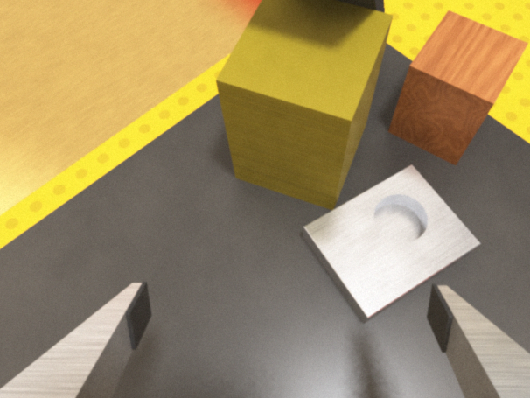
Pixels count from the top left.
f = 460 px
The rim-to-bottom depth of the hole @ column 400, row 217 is 1.2 centimeters.
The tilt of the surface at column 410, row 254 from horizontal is 0°.
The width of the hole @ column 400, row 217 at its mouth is 3.0 centimeters.
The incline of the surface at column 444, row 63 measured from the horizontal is 0°.
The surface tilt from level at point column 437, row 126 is 90°.
